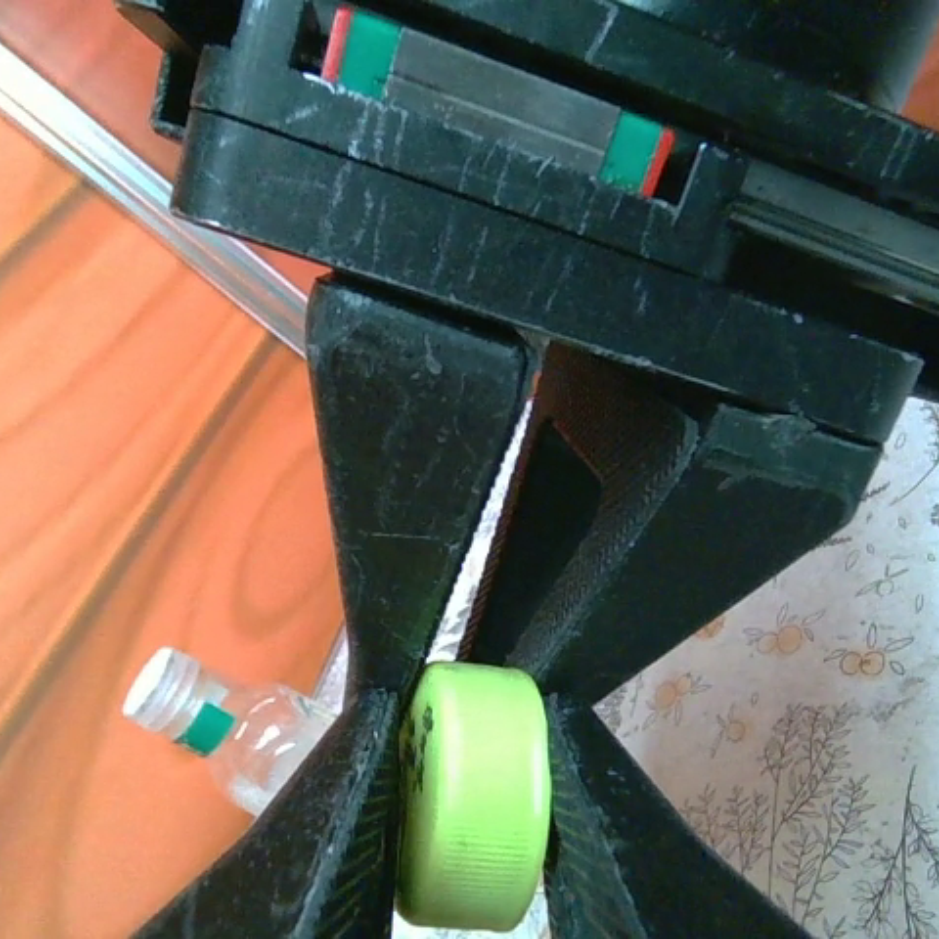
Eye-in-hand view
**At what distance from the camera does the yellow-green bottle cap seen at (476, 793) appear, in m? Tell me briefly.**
The depth of the yellow-green bottle cap seen at (476, 793) is 0.078 metres.

